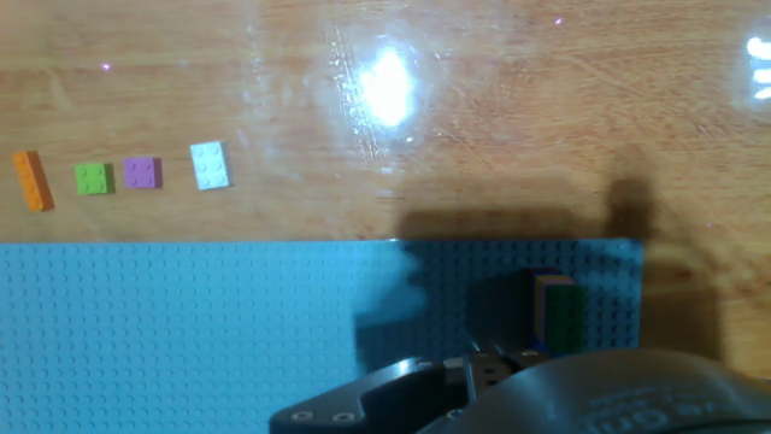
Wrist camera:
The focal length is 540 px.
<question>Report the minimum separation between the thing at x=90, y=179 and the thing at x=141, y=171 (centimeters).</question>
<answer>0.9</answer>
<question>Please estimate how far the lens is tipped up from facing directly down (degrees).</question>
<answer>7</answer>
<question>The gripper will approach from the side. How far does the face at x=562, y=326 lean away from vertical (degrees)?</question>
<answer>60</answer>
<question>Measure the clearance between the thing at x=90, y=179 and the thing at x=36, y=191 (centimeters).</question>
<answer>1.9</answer>
